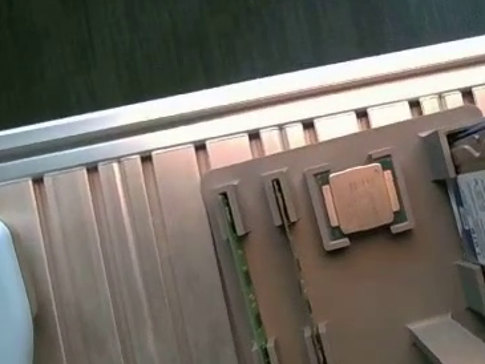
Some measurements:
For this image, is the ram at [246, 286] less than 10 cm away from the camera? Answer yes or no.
no
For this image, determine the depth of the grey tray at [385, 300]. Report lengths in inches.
14.2 in
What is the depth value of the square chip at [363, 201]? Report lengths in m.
0.352 m
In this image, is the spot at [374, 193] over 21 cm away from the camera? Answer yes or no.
yes
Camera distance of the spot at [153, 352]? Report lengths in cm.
38.5 cm
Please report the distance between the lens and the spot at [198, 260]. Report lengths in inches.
15.1 in
